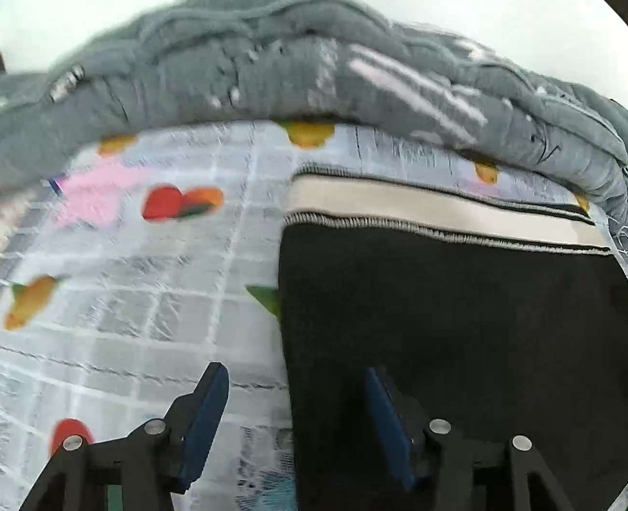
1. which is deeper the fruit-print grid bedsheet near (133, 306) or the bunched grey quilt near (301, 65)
bunched grey quilt
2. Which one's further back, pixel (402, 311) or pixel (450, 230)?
pixel (450, 230)
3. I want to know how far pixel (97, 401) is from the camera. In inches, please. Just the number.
4.9
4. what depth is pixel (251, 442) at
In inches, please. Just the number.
4.8
